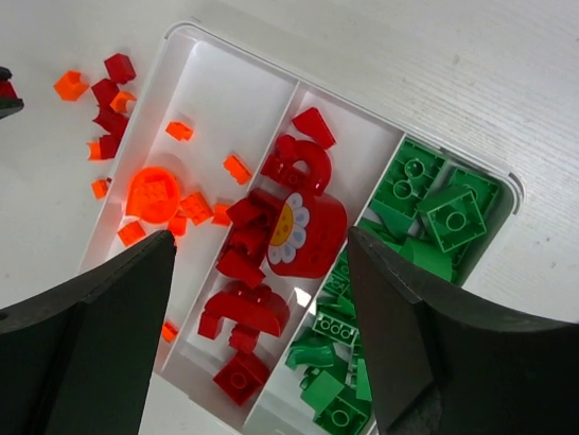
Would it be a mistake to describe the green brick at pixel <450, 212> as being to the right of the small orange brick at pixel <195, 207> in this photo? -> No.
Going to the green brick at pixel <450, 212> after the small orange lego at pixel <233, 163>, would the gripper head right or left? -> Right.
